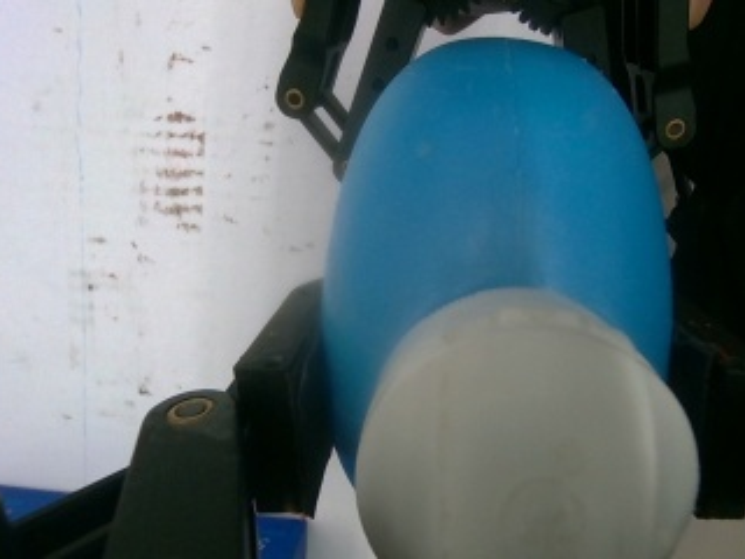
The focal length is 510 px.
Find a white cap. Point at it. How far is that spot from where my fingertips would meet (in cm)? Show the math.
Where the fingertips would meet: pixel (474, 313), depth ≈ 11.4 cm
White cap: pixel (527, 460), depth ≈ 5.0 cm
Forward = object depth - fingertip depth = 5.0 - 11.4 = -6.4 cm
Right of the fingertips ≈ 0.0 cm
Down from the fingertips ≈ 1.0 cm
Total distance = sqrt(forward^2 + right^2 + down^2) = sqrt((-6.4)^2 + 0.0^2 + 1.0^2) = 6.5 cm
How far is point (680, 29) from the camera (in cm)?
11.7
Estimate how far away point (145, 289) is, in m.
0.326
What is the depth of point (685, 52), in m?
0.120
